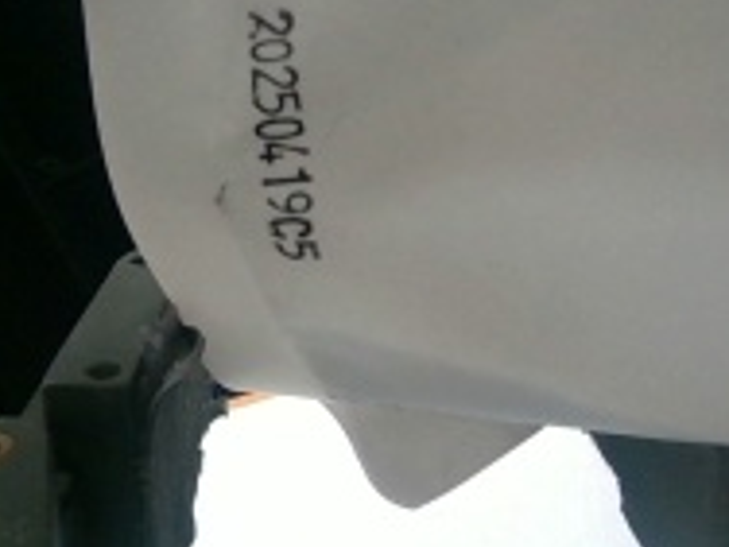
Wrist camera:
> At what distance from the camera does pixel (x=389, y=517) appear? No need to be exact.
0.34 meters
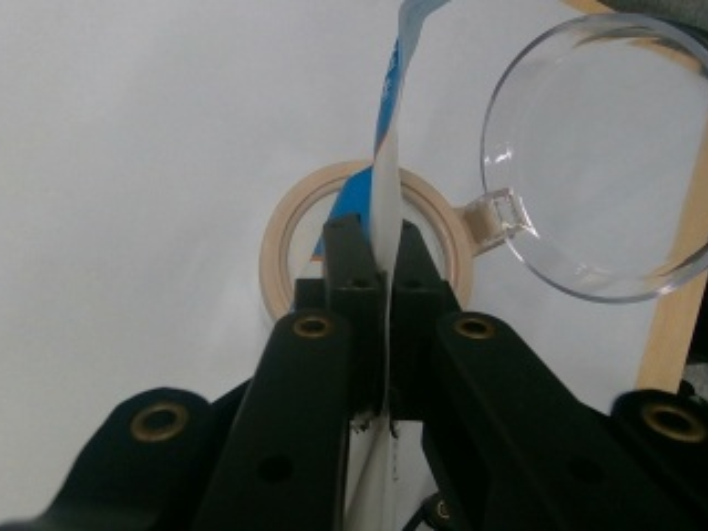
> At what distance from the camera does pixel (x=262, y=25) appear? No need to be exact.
0.29 meters
